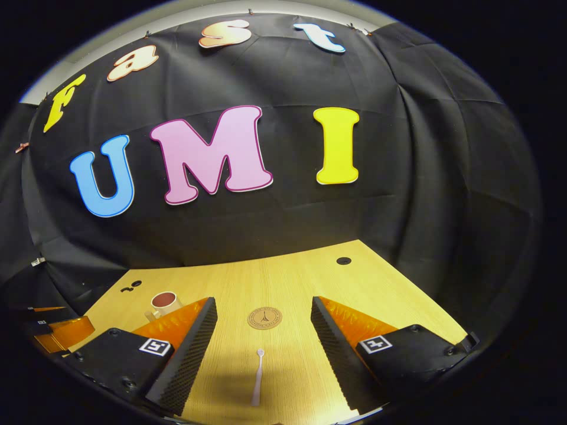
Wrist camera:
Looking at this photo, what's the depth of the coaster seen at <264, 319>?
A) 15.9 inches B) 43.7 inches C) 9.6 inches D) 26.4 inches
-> A)
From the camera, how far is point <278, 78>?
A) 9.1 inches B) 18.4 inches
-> B)
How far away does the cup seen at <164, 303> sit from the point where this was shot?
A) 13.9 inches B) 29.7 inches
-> A)
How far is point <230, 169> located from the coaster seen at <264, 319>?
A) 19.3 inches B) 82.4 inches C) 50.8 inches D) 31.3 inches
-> A)
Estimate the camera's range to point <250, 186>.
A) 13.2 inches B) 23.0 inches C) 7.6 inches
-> B)
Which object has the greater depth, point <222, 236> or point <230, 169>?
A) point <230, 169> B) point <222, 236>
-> B)
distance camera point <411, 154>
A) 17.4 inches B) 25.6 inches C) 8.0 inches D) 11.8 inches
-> B)
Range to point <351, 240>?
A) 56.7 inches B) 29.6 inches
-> B)
